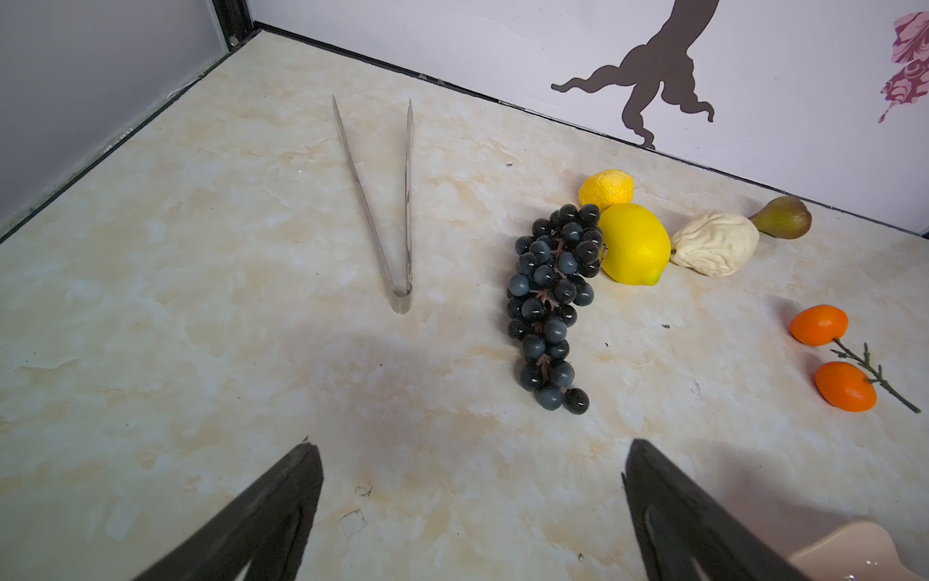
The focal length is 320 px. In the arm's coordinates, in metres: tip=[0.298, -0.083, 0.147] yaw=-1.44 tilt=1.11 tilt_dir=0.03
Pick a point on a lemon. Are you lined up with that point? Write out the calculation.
Lemon: at (636, 240)
Spot straight below the gripper: (423, 500)
Error right in the picture ≈ 0.173 m
Error up in the picture ≈ 0.182 m
Picture right, in the arm's axes = (cos(yaw), sin(yaw)) = (cos(-1.44), sin(-1.44)) = (0.130, -0.991)
Picture up, in the arm's axes = (-sin(yaw), cos(yaw)) = (0.991, 0.130)
Move = error right × picture right + error up × picture up = 0.173 × (0.130, -0.991) + 0.182 × (0.991, 0.130) = (0.203, -0.148) m
Goal = tip + move = (0.298, -0.083) + (0.203, -0.148) = (0.501, -0.231) m
Distance to move = √(0.203² + (-0.148)²) = 0.251 m
Lined up (within 0.02 m)? 0.251 ≥ 0.02, so no
